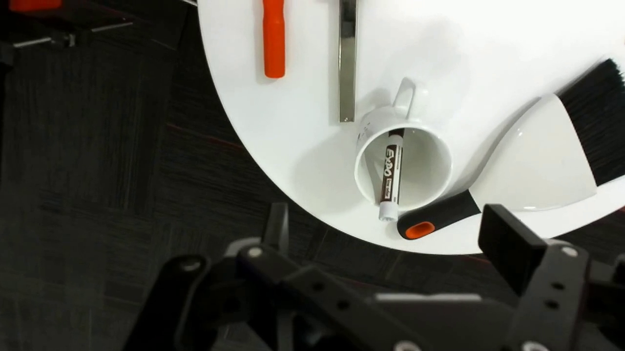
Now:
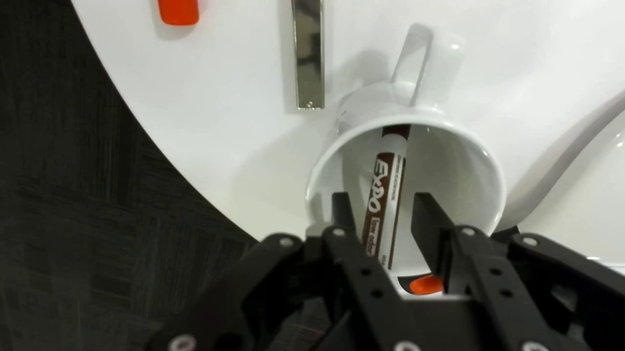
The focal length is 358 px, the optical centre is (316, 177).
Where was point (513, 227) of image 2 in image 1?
[466, 190]
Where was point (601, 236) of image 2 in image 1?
[517, 193]
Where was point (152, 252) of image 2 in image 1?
[165, 257]
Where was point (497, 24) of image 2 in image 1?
[448, 74]
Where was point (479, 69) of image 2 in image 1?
[440, 98]
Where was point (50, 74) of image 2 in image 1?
[79, 99]
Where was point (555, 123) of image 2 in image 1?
[485, 126]
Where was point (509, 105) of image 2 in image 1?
[458, 117]
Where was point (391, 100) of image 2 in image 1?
[393, 116]
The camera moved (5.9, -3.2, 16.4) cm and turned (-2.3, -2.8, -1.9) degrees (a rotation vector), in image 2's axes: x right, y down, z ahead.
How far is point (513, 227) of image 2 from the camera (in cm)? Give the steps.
Same point in image 1: (466, 190)
Lens distortion: small
Without the rotation = (466, 190) rotated by (2.3, 2.8, 1.9) degrees = (487, 181)
Shift in y = 181 - 227 = -46 px
Pixels from centre = 181 - 177 = 4 px
Depth = (focal length × move down - pixels from centre × move ahead) / shift = (358 × (-3.2) - 4 × 16.4) / (-46) = (-1145.6 - 65.6) / (-46) = -1211.2 / (-46) = 26.3 cm
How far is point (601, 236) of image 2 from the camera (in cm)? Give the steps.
Same point in image 1: (517, 193)
Lens distortion: small
Without the rotation = (517, 193) rotated by (2.3, 2.8, 1.9) degrees = (540, 186)
Shift in x = 540 - 601 = -61 px
Pixels from centre = 540 - 316 = 224 px
Depth = (focal length × move right - pixels from centre × move ahead) / shift = (358 × 5.9 - 224 × 16.4) / (-61) = (2112.2 - 3673.6) / (-61) = -1561.4 / (-61) = 25.6 cm
